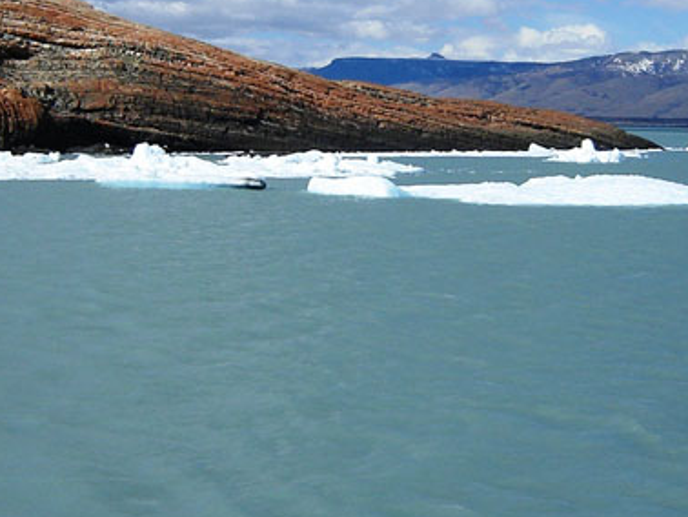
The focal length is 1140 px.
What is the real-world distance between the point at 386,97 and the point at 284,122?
590 centimetres

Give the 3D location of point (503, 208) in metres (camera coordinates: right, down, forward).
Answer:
(2.52, -0.80, 18.00)

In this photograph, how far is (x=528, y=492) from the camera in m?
4.85

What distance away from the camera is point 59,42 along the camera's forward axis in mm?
34449

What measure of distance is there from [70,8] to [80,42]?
151 inches

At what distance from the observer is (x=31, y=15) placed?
3555 cm

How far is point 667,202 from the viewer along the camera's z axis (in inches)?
750

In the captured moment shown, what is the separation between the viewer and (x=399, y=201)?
19468 millimetres

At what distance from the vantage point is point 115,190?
21.3 meters

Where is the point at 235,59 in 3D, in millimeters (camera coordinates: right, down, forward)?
(-3666, -6759, 38175)

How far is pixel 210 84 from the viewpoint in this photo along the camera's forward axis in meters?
35.3

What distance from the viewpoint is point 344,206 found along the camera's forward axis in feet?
59.8

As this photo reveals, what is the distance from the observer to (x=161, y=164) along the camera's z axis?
2301 centimetres

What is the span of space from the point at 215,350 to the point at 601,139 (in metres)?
42.4

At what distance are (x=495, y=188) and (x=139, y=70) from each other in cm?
1723

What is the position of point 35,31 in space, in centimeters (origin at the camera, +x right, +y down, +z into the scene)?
(-945, -695, 3445)
